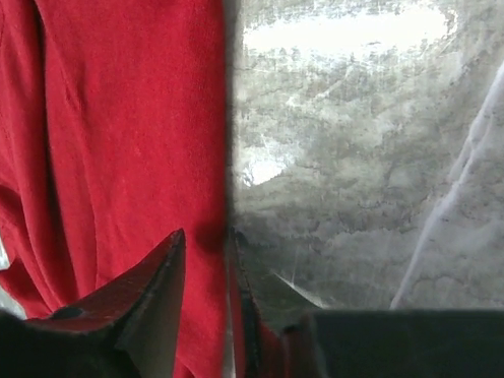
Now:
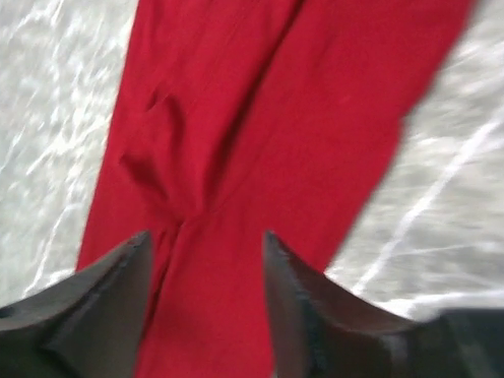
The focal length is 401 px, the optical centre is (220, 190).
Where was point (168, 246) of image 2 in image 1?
hidden
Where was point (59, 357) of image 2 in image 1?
on the gripper
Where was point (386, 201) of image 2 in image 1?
hidden
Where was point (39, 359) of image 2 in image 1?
on the gripper
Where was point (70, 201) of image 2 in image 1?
hidden
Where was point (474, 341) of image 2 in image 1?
on the gripper
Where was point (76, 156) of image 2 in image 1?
hidden
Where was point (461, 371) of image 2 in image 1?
on the gripper
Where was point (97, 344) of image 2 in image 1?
on the gripper
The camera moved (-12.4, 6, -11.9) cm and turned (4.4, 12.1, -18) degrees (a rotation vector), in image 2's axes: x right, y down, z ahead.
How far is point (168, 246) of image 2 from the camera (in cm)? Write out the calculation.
In image 1: hidden, so can't triangulate
Estimated depth ~ 35.8 cm
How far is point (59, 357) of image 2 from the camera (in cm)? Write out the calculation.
In image 1: it moves with the camera, so can't triangulate
Estimated depth ~ 6.3 cm
